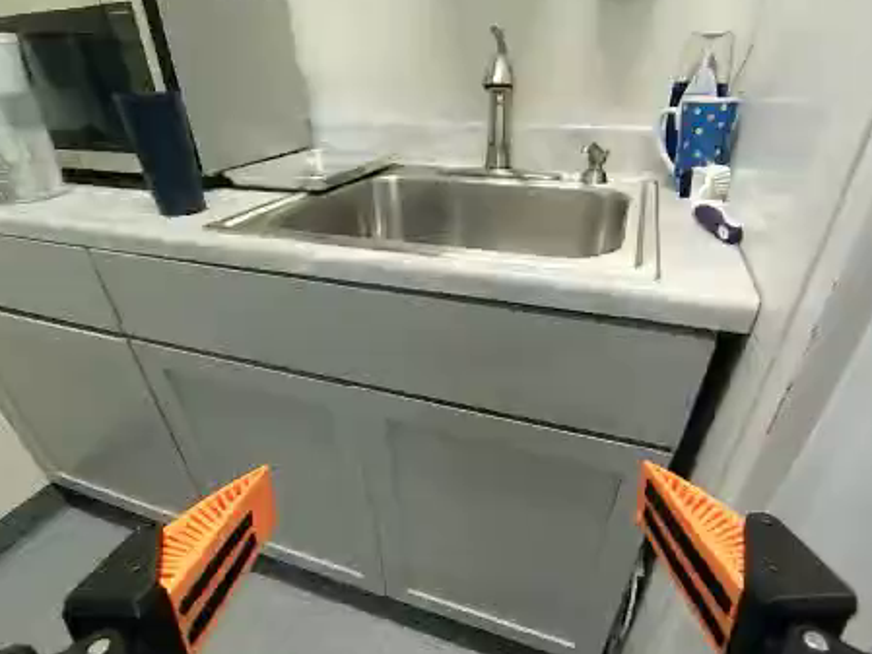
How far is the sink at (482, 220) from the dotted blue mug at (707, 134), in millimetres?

419 mm

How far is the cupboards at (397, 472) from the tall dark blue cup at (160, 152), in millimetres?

601 mm

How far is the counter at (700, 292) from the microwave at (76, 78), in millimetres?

1060 mm

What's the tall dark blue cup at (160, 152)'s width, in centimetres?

8.0 cm

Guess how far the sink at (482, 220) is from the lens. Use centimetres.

96.1 cm

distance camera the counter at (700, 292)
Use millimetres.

466 mm

